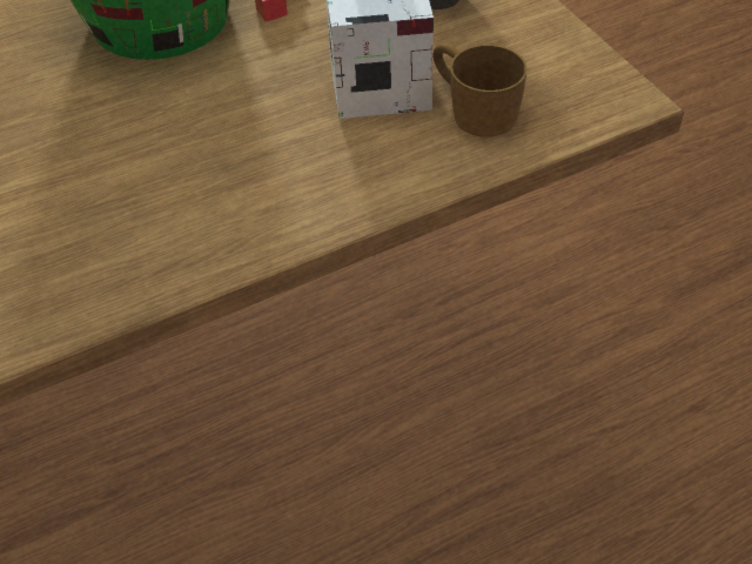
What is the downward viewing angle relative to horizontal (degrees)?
Approx. 50 deg.
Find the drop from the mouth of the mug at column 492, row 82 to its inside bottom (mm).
Approx. 57 mm.
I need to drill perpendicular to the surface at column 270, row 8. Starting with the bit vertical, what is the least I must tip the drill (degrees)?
Approx. 89 deg.
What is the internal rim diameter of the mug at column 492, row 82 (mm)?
Approx. 68 mm.
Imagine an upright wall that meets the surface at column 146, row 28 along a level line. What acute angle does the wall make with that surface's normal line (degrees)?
Approx. 78 deg.
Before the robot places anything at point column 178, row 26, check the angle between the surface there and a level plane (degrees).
Approx. 77 deg.
